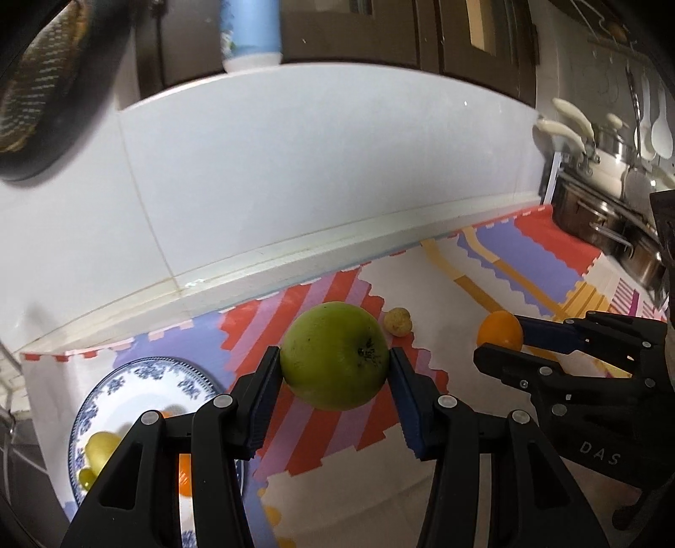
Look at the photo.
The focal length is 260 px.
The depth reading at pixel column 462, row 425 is 2.5 inches.
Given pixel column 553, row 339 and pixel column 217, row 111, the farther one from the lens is pixel column 217, row 111.
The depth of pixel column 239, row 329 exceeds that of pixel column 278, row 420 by 3.0 inches.
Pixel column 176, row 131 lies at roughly 6.5 inches from the camera.
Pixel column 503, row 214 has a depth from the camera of 15.7 inches.
